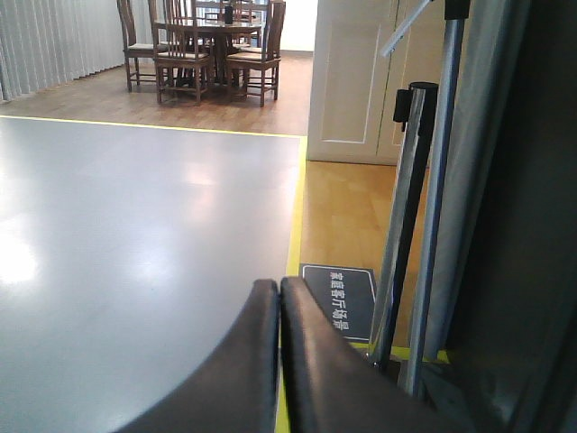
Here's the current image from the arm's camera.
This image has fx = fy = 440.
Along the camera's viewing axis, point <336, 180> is 262.0 centimetres out.
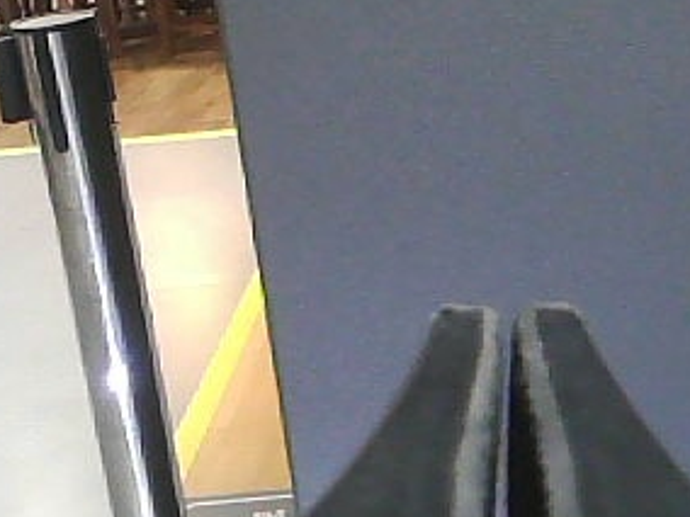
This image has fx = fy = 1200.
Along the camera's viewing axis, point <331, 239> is 54.0 centimetres out.
